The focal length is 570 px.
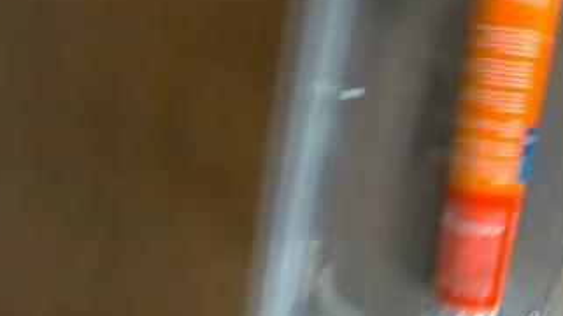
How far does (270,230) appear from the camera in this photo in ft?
0.83

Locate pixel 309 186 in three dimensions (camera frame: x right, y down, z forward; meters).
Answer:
(0.012, 0.013, 0.244)

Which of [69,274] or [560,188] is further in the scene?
[69,274]

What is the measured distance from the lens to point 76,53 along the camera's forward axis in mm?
245

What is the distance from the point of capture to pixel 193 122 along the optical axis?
0.802 feet

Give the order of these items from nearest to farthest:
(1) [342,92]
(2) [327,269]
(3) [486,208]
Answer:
(3) [486,208] < (1) [342,92] < (2) [327,269]

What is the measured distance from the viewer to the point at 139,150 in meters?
0.25

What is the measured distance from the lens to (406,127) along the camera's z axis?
0.23 metres

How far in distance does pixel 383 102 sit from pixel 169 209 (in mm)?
104

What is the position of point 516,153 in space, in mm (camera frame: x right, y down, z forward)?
(88, -2, 205)

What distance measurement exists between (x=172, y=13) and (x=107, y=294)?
131 mm

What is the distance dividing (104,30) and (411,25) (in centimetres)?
11.9

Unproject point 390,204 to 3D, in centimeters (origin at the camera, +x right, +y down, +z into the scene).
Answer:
(4.7, 2.0, 24.0)

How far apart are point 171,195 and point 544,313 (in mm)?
176

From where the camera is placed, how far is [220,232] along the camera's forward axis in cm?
25.6

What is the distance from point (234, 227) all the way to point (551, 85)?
145 millimetres

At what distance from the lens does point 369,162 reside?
0.776ft

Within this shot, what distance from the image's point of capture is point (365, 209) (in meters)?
0.24

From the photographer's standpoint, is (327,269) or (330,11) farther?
(327,269)

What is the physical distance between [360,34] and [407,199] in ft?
0.23

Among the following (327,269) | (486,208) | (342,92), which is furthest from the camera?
(327,269)

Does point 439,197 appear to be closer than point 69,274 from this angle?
Yes

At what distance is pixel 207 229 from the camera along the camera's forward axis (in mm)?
257
